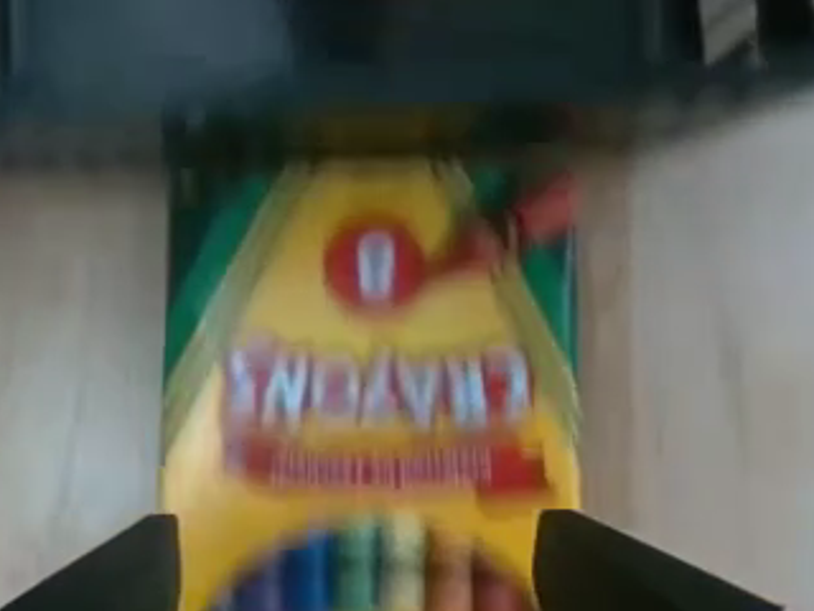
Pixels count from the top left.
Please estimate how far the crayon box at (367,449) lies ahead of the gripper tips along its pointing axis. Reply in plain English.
31 millimeters forward.

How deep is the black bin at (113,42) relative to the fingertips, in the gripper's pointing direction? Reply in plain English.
Approximately 74 millimeters.

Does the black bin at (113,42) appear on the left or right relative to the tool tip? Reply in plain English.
The black bin at (113,42)? left.

